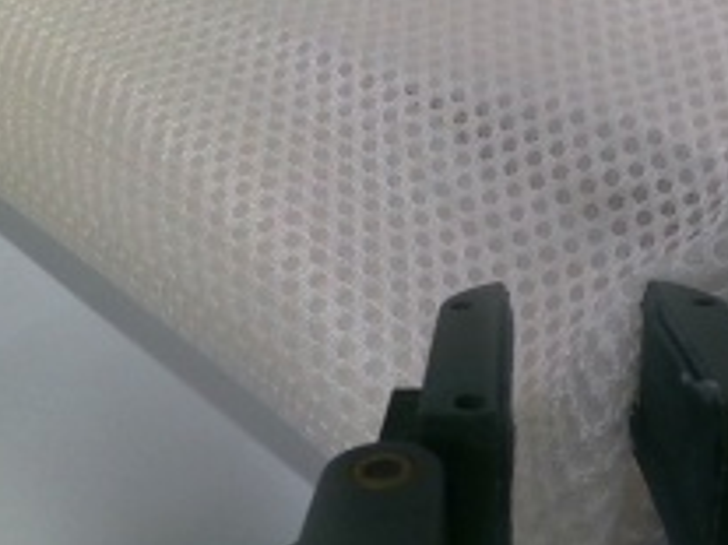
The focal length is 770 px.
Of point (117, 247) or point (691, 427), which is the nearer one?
point (691, 427)

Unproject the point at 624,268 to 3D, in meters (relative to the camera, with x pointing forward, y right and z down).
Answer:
(0.117, 0.042, -0.001)

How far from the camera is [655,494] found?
8.1cm

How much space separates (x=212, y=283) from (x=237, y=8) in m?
0.085

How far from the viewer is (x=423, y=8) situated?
7.16 inches

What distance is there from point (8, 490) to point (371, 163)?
9.8cm

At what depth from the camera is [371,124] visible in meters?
0.164

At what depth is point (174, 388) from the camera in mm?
166

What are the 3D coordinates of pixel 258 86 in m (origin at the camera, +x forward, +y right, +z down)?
(0.178, -0.022, -0.041)

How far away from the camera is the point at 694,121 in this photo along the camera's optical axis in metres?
0.135

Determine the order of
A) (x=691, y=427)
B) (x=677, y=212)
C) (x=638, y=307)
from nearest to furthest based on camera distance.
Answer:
(x=691, y=427)
(x=638, y=307)
(x=677, y=212)

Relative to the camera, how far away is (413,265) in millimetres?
134

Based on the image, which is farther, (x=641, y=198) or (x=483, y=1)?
(x=483, y=1)

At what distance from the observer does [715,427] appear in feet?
0.216

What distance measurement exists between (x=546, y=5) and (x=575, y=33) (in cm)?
1.2

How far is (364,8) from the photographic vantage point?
18.8cm

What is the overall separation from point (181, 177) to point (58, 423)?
58mm

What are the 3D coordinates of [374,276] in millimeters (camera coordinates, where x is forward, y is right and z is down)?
(134, 2, 1)

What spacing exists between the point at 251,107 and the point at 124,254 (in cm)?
4.1

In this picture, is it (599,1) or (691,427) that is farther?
(599,1)

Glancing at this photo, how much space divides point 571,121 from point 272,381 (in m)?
0.074

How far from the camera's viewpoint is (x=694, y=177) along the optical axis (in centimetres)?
12.6

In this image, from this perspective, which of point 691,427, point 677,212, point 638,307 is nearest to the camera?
point 691,427
